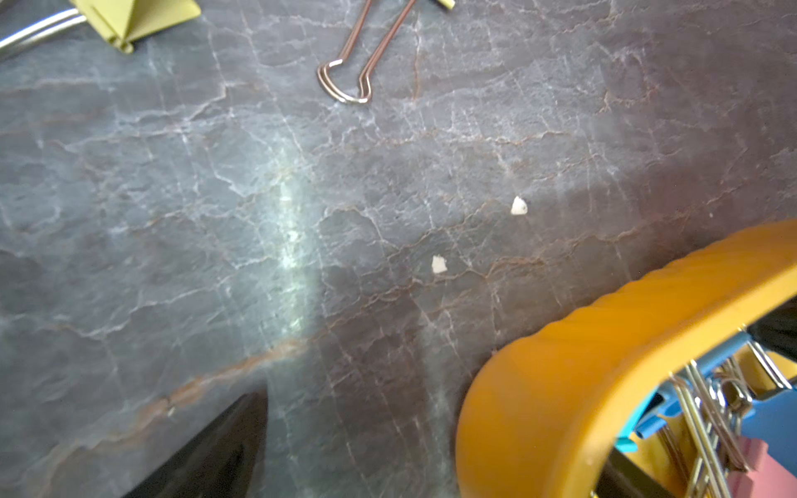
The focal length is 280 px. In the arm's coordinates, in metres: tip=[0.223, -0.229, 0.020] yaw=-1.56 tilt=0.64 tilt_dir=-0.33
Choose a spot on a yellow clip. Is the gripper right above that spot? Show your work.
Yellow clip: pixel (123, 21)
Going straight down, the gripper lands at: (386, 388)
Error right in the image ≈ -0.093 m
Error up in the image ≈ 0.121 m
Image right, in the arm's axes = (cos(yaw), sin(yaw)) = (cos(-1.56), sin(-1.56)) = (0.011, -1.000)
Image up, in the arm's axes = (-sin(yaw), cos(yaw)) = (1.000, 0.011)
Move = error right × image right + error up × image up = -0.093 × (0.011, -1.000) + 0.121 × (1.000, 0.011) = (0.120, 0.094) m
Goal = tip + move = (0.223, -0.229) + (0.120, 0.094) = (0.343, -0.135) m
Distance to move = √(0.120² + 0.094²) = 0.152 m
Lined up (within 0.02 m)? 0.152 ≥ 0.02, so no
